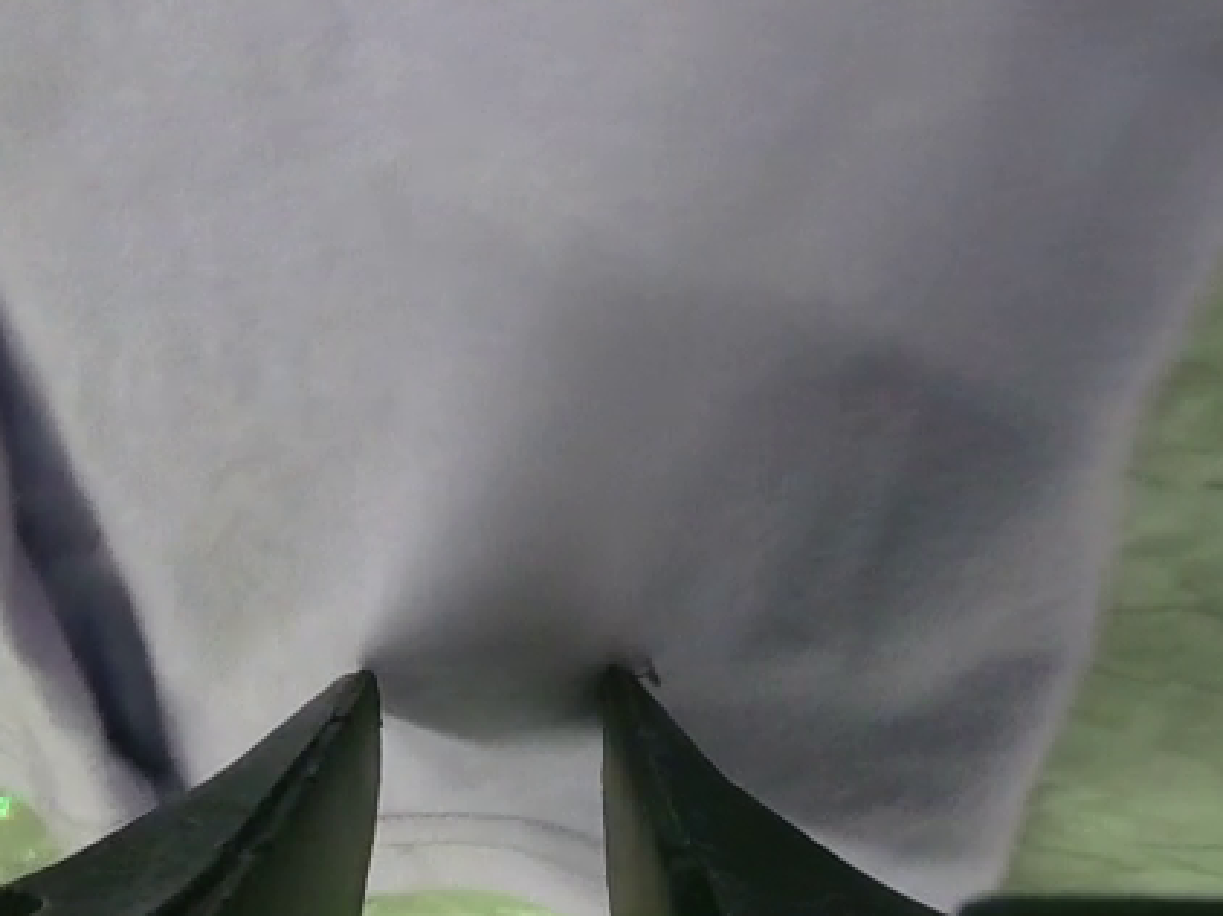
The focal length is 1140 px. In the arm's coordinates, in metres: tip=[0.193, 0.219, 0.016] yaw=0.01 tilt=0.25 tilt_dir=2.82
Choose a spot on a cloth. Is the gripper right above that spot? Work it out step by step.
Cloth: at (160, 302)
Going straight down, the gripper lands at: (499, 666)
Gap right in the image ≈ -0.036 m
Gap up in the image ≈ 0.052 m
Image right, in the arm's axes = (cos(yaw), sin(yaw)) = (cos(0.01), sin(0.01)) = (1.000, 0.010)
Image up, in the arm's axes = (-sin(yaw), cos(yaw)) = (-0.010, 1.000)
Move = gap right × image right + gap up × image up = -0.036 × (1.000, 0.010) + 0.052 × (-0.010, 1.000) = (-0.037, 0.052) m
Target = tip + move = (0.193, 0.219) + (-0.037, 0.052) = (0.156, 0.271) m
Length of the move = √((-0.037)² + 0.052²) = 0.064 m
Lined up (within 0.02 m)? 0.064 ≥ 0.02, so no
